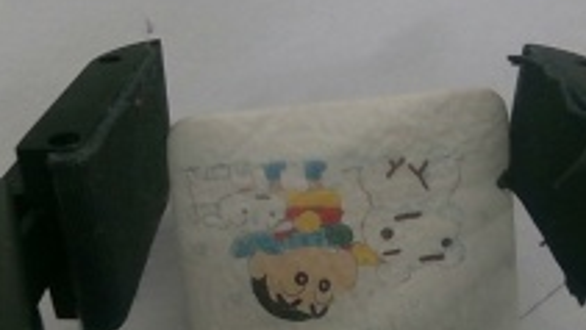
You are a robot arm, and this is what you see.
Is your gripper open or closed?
Open, with jaws wide apart
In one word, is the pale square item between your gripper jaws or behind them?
Between
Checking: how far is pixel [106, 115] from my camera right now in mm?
79 millimetres.
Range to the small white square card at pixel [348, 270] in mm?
95 millimetres.
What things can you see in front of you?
I see a pale, rounded square with cartoon drawings on it, two dark gripper jaws and a whitish surface.
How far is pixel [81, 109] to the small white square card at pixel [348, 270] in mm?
46 millimetres.
